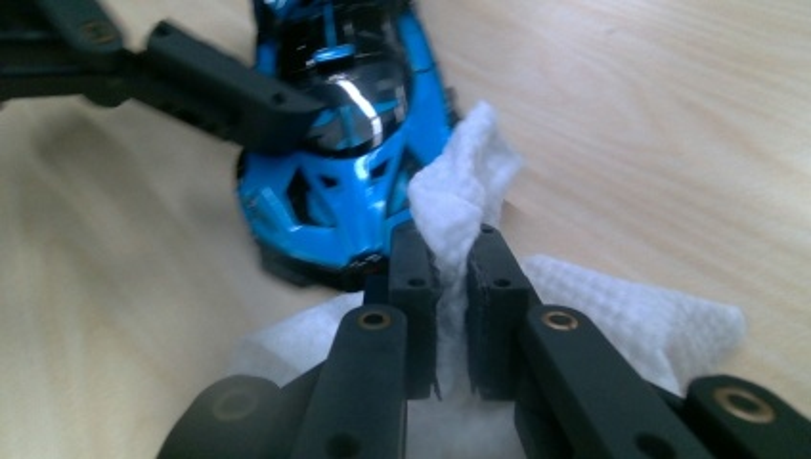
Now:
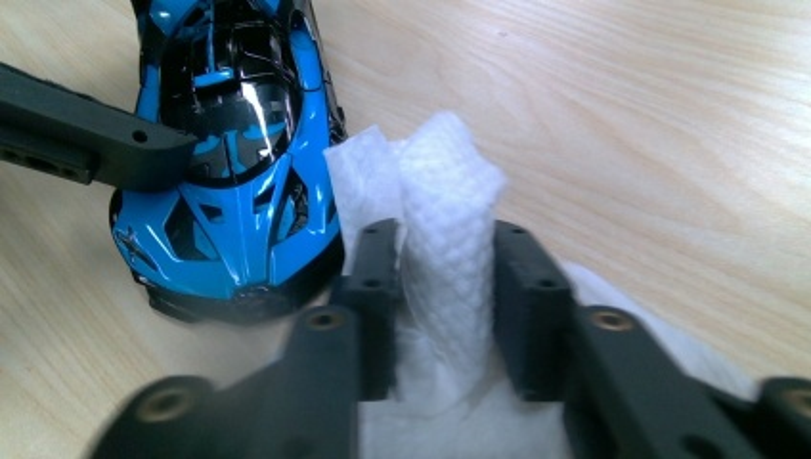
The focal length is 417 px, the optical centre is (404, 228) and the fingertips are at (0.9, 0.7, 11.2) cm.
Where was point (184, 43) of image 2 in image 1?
[301, 21]
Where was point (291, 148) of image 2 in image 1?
[406, 124]
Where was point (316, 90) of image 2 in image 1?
[427, 71]
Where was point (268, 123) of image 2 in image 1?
[380, 100]
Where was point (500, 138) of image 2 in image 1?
[611, 138]
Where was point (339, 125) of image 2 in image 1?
[453, 105]
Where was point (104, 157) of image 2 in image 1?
[243, 116]
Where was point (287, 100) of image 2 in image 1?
[400, 78]
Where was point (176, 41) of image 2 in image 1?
[292, 20]
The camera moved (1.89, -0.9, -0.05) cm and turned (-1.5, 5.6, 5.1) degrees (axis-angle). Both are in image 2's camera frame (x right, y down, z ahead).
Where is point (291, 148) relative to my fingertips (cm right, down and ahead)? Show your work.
In image 1: (406, 124)
Lens distortion: small
Corrected for the turn = (406, 124) rotated by (1.5, -5.6, -5.1) degrees = (355, 114)
Disparity in x = 355 − 291 = 64 px
Pixels from centre = 355 − 404 = -49 px
Depth = (focal length × move right − pixels from centre × move ahead) / disparity = (417 × 1.89 − (-49) × (-0.05)) / 64 = (788.13 − 2.45) / 64 = 785.68 / 64 = 12.3 cm
Right of the camera = (x − centre x) × depth / focal length = (291 − 404) × 12.3 / 417 = -3.3 cm
Down from the camera = (y − centre y) × depth / focal length = (148 − 228) × 12.3 / 417 = -2.4 cm
From the fingertips = (right, down, depth) − fingertips = (-3.3, -2.4, 12.3) − (0.9, 0.7, 11.2) = (-4.2, -3.1, 1.1) cm
Between the fingers? no
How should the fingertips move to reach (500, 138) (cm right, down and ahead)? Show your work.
In image 1: (611, 138)
Lens distortion: small
Corrected for the turn = (611, 138) rotated by (1.5, -5.6, -5.1) degrees = (555, 115)
Disparity in x = 555 − 500 = 55 px
Pixels from centre = 555 − 404 = 151 px
Depth = (focal length × move right − pixels from centre × move ahead) / disparity = (417 × 1.89 − 151 × (-0.05)) / 55 = (788.13 − (-7.55)) / 55 = 795.68 / 55 = 14.5 cm
Right of the camera = (x − centre x) × depth / focal length = (500 − 404) × 14.5 / 417 = 3.3 cm
Down from the camera = (y − centre y) × depth / focal length = (138 − 228) × 14.5 / 417 = -3.1 cm
From the fingertips = (right, down, depth) − fingertips = (3.3, -3.1, 14.5) − (0.9, 0.7, 11.2) = (2.4, -3.8, 3.3) cm
Between the fingers? no
